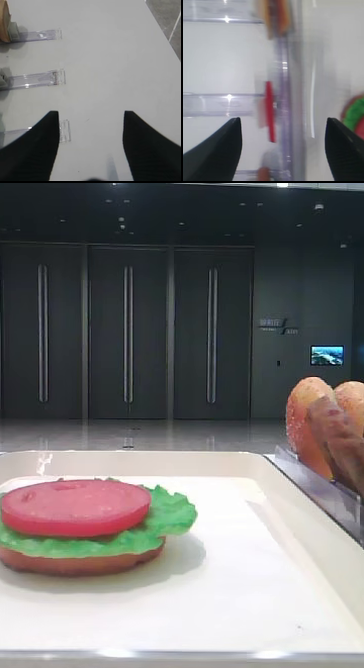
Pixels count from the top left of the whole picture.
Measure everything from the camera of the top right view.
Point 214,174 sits 7.9 centimeters from the camera.
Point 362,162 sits 6.9 centimeters from the camera.
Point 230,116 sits 29.5 centimeters from the camera.
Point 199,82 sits 28.4 centimeters from the camera.
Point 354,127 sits 28.1 centimeters from the camera.
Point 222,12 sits 26.7 centimeters from the camera.
